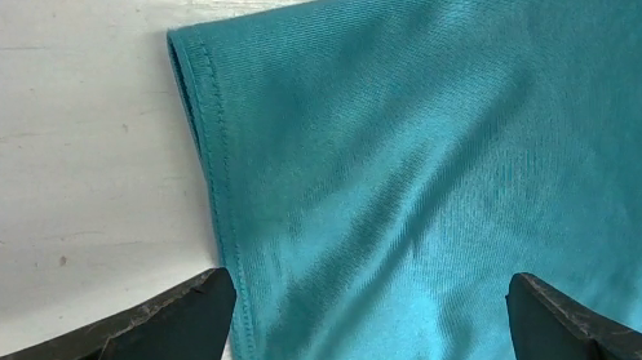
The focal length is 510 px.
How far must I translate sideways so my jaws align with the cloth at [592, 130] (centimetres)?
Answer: 9.8 cm to the right
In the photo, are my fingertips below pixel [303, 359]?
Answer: no
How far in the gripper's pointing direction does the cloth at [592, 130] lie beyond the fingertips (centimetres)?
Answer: 9.8 cm
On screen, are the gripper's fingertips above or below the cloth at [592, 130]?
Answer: below
